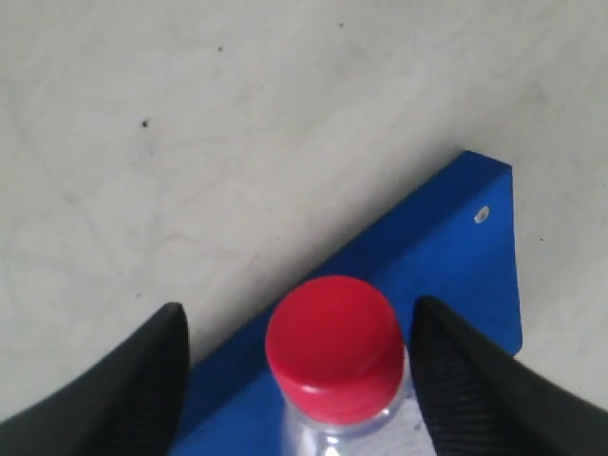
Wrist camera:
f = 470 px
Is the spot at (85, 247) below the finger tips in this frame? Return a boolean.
False.
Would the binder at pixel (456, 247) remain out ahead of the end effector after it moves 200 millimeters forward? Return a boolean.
false
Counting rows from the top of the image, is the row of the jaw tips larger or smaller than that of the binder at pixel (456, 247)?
The row number is larger for the jaw tips.
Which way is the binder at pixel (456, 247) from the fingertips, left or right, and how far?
Around 0.06 meters right.
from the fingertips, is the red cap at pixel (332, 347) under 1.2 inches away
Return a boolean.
true
